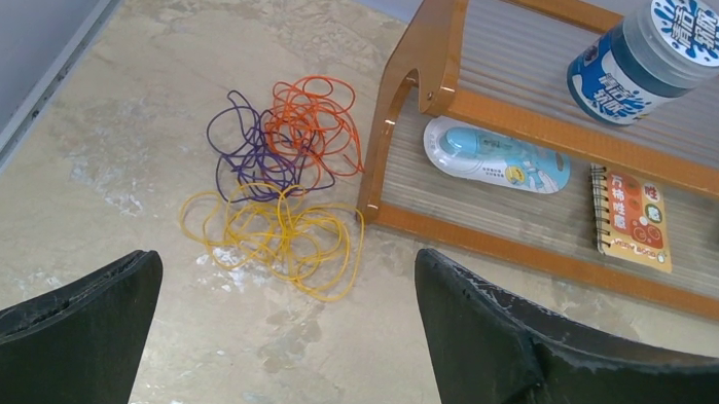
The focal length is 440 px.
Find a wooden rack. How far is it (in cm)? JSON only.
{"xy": [494, 88], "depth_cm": 31.9}
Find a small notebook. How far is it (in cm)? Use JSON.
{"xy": [627, 196], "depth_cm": 46.3}
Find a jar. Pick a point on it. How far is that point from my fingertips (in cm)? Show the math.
Where the fingertips would meet: at (285, 260), depth ≈ 14.8 cm
Jar: at (663, 51), depth ≈ 26.7 cm
Ahead = object depth - fingertip depth = 26.7 - 14.8 = 11.9 cm
Right of the fingertips ≈ 22.4 cm
Down from the fingertips ≈ -10.6 cm
Straight-line distance = √(ahead² + right² + down²) = √(11.9² + 22.4² + (-10.6)²) = 27.5 cm
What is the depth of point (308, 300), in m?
0.392
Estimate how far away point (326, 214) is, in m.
0.423
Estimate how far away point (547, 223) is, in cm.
45.9
